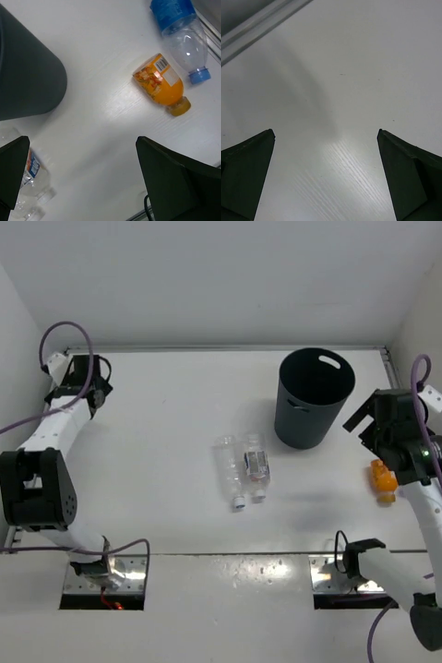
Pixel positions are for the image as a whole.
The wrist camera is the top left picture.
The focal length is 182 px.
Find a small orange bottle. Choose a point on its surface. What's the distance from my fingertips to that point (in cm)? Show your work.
Where the fingertips would meet: at (81, 139), depth ≈ 14.9 cm
Small orange bottle: at (160, 85), depth ≈ 31.5 cm
Ahead = object depth − fingertip depth = 31.5 − 14.9 = 16.6 cm
Right of the fingertips ≈ 13.4 cm
Down from the fingertips ≈ -6.9 cm
Distance = √(ahead² + right² + down²) = √(16.6² + 13.4² + (-6.9)²) = 22.4 cm
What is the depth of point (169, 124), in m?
0.370
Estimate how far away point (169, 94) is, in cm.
31.8
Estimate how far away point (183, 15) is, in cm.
31.0
